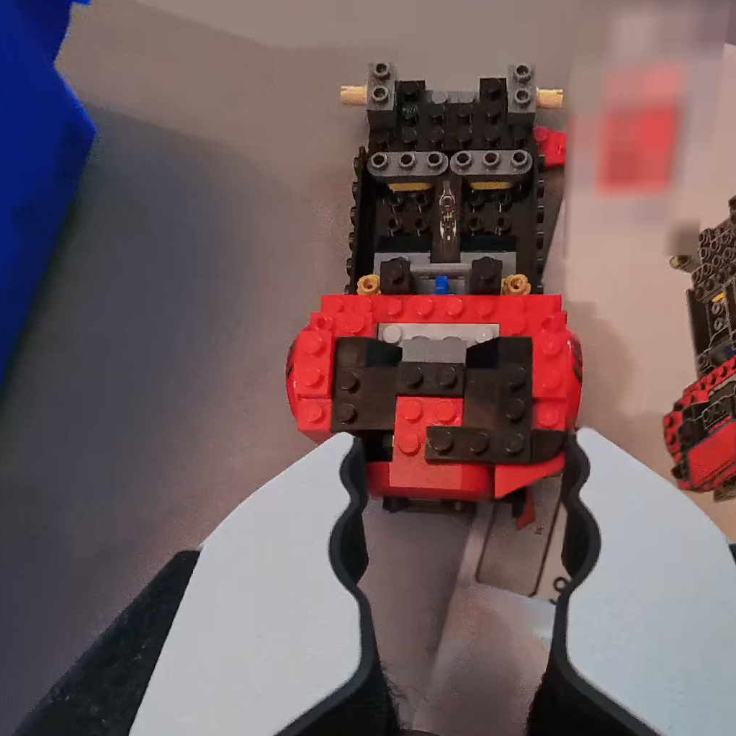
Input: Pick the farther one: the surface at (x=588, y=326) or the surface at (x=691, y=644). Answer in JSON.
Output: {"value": "surface at (x=588, y=326)"}
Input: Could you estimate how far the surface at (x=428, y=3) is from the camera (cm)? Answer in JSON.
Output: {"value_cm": 20.9}
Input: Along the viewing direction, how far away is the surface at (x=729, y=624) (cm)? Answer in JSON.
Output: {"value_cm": 6.6}
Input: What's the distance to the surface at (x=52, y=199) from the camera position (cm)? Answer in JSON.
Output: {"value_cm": 18.8}
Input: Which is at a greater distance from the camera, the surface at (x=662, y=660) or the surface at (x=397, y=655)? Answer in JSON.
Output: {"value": "surface at (x=397, y=655)"}
